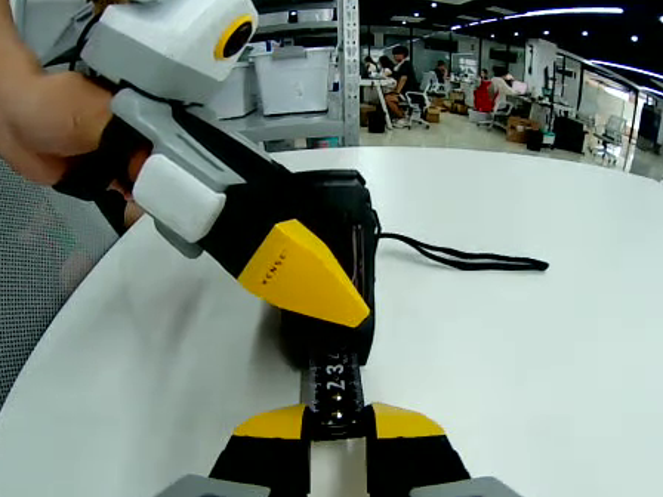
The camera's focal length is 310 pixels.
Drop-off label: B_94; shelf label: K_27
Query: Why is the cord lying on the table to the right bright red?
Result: The cord on the table is black, not red.
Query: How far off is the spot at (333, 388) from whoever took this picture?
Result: about 12.2cm
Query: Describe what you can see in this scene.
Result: A black tape measure with a wrist cord sits on a white table, with its numbered strip pulled out toward my yellow and black jaws. Another gripper with a yellow fingertip reaches in from the left, with part of a person's hand or arm beside it. Behind the table are shelves with plastic bins and an office area where people are sitting.
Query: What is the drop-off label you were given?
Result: B_94
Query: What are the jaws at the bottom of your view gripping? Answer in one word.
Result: Tape
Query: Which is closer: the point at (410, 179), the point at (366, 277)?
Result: the point at (366, 277)
